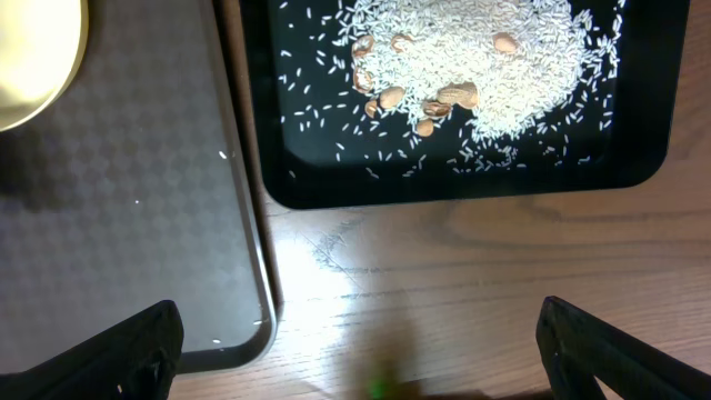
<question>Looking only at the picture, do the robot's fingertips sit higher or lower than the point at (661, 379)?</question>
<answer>higher</answer>
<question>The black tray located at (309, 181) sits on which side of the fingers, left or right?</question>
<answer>left</answer>
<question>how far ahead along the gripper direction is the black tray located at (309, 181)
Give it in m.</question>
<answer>0.188 m</answer>
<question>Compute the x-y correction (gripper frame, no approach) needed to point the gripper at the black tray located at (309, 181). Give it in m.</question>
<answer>0.034 m to the left; 0.034 m down</answer>
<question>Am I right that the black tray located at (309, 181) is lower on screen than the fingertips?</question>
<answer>no</answer>
